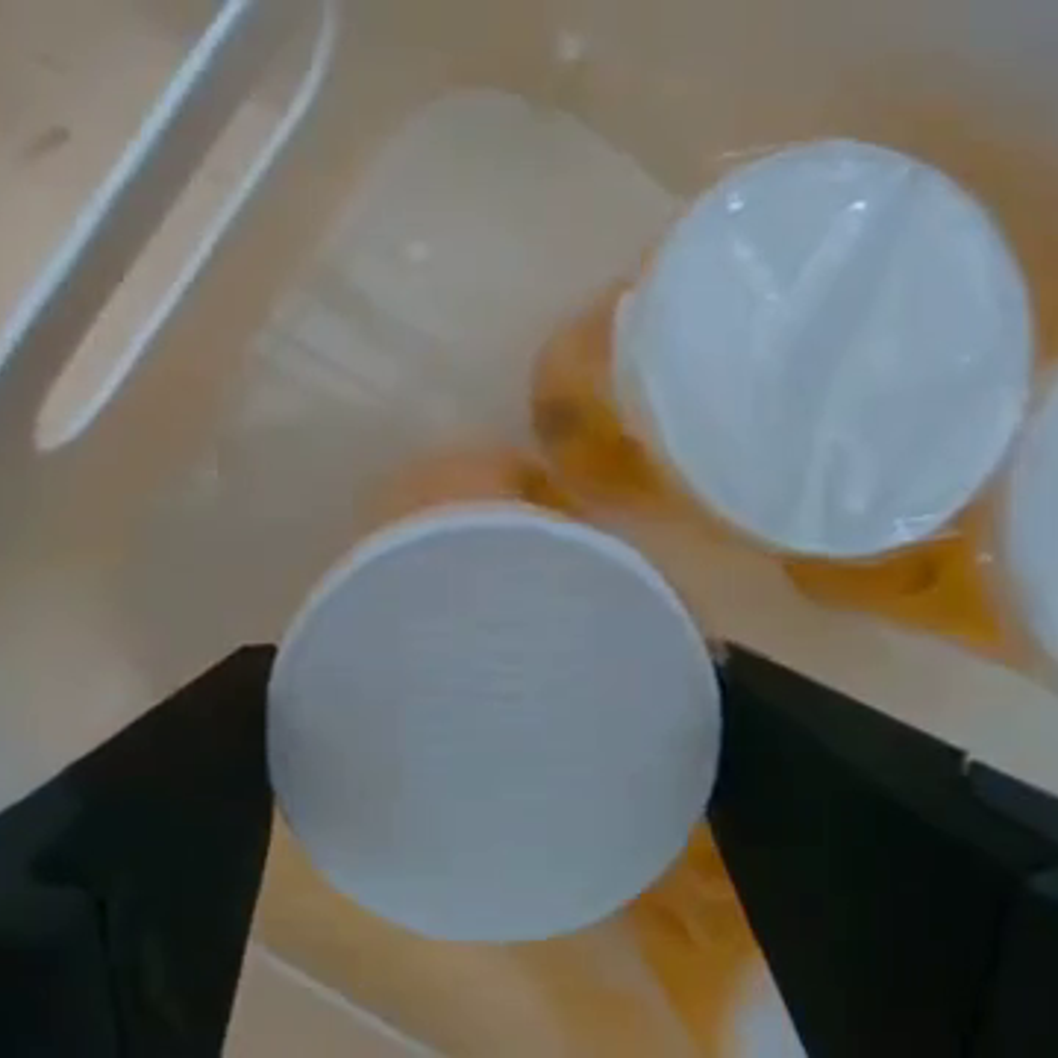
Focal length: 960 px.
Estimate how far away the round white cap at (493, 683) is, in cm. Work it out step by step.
Actual span ~ 4.5 cm
Opposite edges: (493, 506), (493, 941)
Apparent span = 941 - 506 = 435 px
Distance = focal length * actual span / apparent span = 960 * 4.5 / 435 = 9.9 cm
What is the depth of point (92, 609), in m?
0.168
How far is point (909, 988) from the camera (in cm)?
6.6
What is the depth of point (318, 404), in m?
0.168
